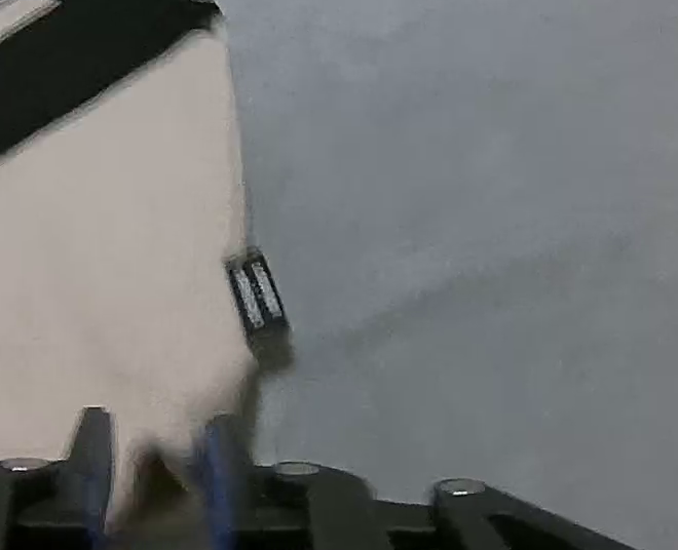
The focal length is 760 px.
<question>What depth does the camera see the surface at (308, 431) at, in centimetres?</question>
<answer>19.4</answer>
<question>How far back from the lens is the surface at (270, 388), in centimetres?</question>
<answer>20.6</answer>
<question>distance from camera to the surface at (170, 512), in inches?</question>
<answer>6.9</answer>
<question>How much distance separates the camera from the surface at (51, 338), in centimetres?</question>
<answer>21.6</answer>
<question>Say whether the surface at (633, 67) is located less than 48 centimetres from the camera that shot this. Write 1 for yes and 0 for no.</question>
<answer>1</answer>
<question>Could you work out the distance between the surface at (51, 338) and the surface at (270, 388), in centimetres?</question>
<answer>6.9</answer>
